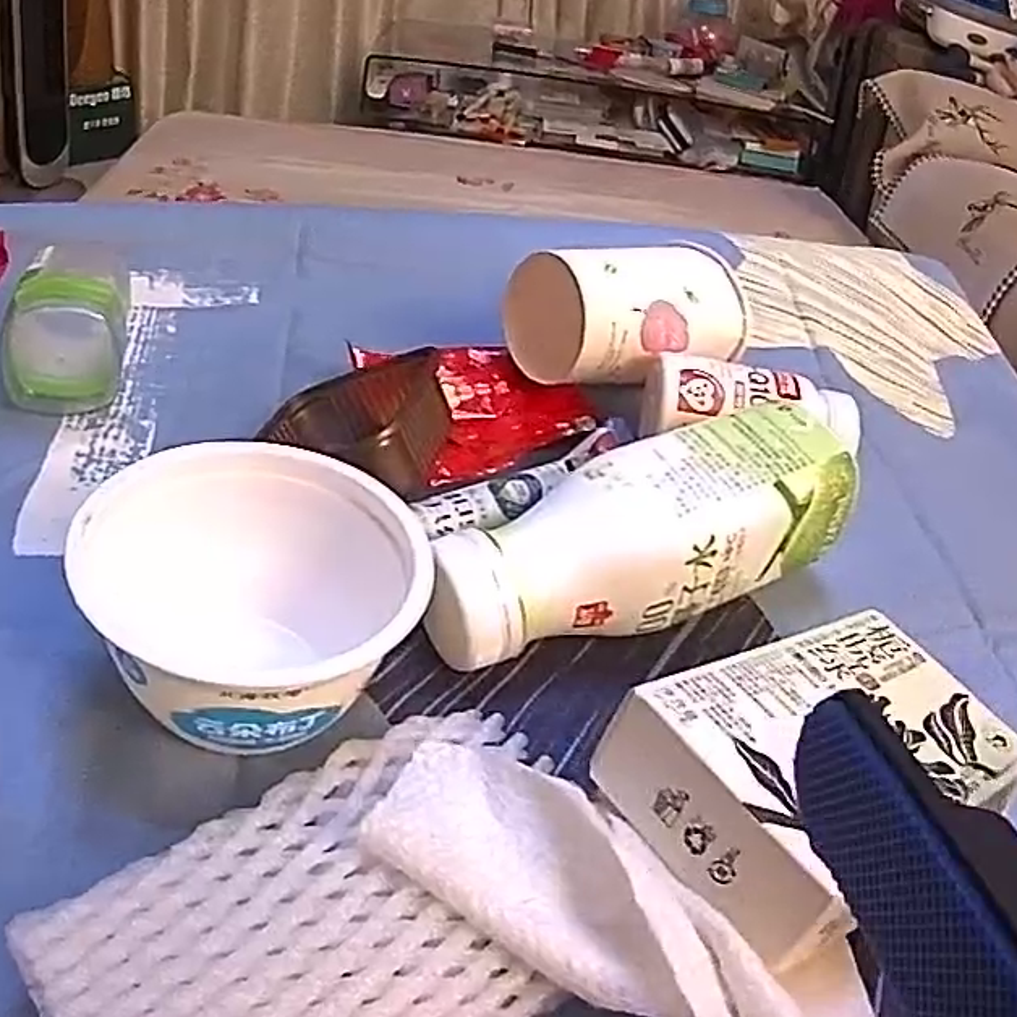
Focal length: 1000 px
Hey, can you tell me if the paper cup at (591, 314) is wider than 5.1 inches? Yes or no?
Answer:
no
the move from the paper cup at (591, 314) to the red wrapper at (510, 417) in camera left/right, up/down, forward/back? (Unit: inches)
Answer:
1.2 left, then 1.6 down, then 0.8 forward
